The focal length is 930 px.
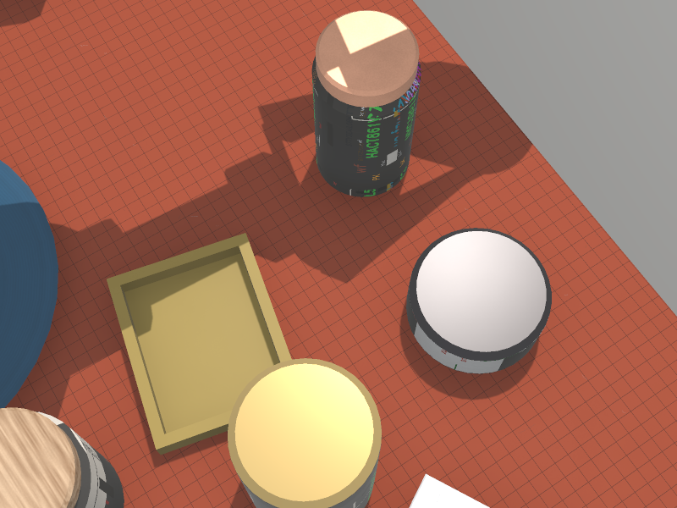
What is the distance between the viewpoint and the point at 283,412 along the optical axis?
0.445 meters

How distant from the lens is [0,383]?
55.1 centimetres

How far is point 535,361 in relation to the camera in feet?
1.867

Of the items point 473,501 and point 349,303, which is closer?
point 473,501

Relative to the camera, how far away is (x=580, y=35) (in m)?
0.803

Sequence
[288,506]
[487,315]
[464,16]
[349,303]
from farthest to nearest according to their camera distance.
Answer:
[464,16], [349,303], [487,315], [288,506]

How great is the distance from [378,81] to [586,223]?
188 millimetres

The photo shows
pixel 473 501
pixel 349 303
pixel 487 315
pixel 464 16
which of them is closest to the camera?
pixel 473 501

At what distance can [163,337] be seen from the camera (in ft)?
1.880

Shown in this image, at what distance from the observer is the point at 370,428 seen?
1.450 ft

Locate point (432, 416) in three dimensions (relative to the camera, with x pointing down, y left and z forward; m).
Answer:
(0.097, -0.056, 0.556)

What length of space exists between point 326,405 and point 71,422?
0.190m

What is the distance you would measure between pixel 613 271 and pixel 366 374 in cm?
17.3

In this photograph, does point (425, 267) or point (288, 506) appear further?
point (425, 267)

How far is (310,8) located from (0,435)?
0.378 meters

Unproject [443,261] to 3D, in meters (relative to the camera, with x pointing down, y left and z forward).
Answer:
(0.004, -0.063, 0.558)

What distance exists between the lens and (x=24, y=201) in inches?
23.59

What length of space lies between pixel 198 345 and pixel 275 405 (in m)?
0.137

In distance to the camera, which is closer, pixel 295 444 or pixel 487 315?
pixel 295 444

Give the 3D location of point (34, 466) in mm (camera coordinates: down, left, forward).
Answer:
(101, 145, 442)

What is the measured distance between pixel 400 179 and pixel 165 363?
0.630 feet

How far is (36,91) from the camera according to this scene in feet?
2.128

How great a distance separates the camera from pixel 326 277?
592 millimetres
